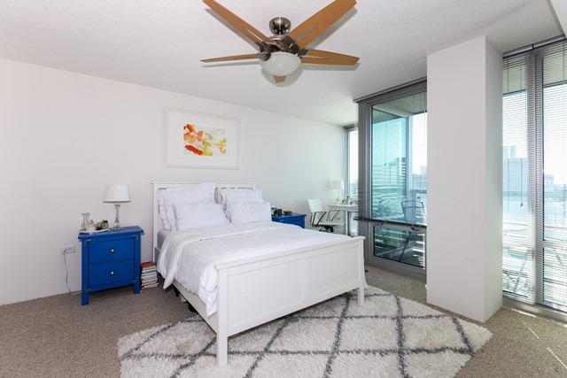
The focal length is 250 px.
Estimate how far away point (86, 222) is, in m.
2.643
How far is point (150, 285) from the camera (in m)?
2.921
